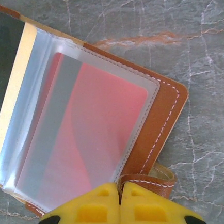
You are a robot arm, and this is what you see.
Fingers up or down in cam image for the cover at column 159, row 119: Up.
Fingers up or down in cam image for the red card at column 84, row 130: Up.
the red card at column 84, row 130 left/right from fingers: 0.02 m left.
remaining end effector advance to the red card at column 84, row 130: 0.02 m.
